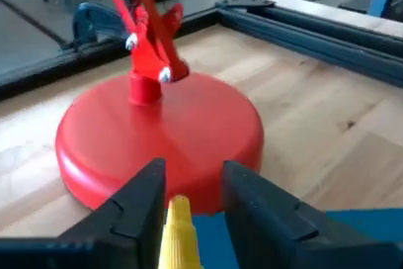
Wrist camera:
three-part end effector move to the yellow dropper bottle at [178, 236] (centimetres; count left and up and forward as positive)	(0.8, -1.0, -1.8)
